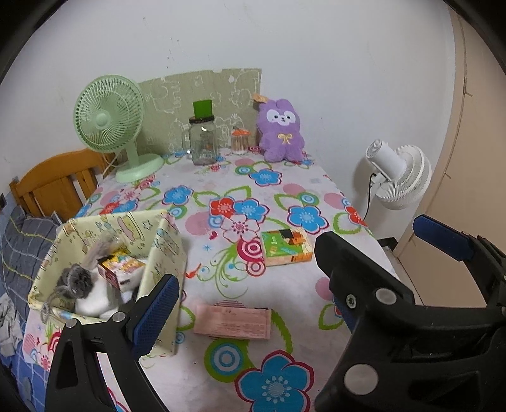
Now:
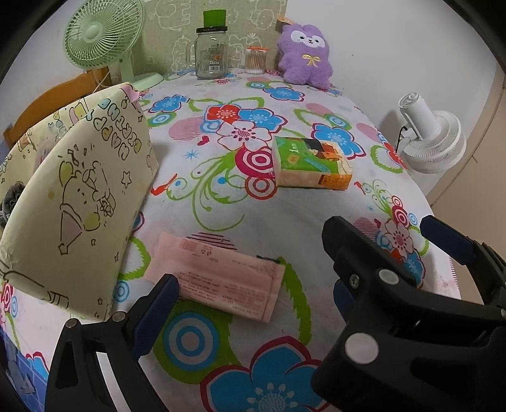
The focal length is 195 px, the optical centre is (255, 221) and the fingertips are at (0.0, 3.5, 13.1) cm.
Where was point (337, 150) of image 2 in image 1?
[302, 235]
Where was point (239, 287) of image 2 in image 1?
[250, 325]
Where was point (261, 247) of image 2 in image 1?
[259, 304]
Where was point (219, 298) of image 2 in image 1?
[241, 332]
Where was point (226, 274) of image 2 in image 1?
[242, 320]
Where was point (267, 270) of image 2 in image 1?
[262, 313]
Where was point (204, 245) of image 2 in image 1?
[227, 307]
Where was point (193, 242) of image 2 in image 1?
[220, 306]
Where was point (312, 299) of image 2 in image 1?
[291, 330]
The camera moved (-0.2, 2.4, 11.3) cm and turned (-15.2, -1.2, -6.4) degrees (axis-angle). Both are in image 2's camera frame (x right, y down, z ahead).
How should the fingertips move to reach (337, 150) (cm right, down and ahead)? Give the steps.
Match in image 1: (302, 235)
Lens distortion: too large to triangulate
Depth by eye ≈ 17.6 cm
Right of the camera ≈ 8.3 cm
Down from the camera ≈ -7.2 cm
Offset = (right, down, depth) - fingertips = (8.3, -7.2, 17.6) - (0.0, 3.5, 13.1) = (8.3, -10.7, 4.5) cm
Between the fingers? no
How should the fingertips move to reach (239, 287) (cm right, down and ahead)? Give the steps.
Match in image 1: (250, 325)
Lens distortion: too large to triangulate
Depth by eye ≈ 11.6 cm
Right of the camera ≈ -1.0 cm
Down from the camera ≈ 4.1 cm
Offset = (right, down, depth) - fingertips = (-1.0, 4.1, 11.6) - (0.0, 3.5, 13.1) = (-1.0, 0.6, -1.5) cm
Between the fingers? yes
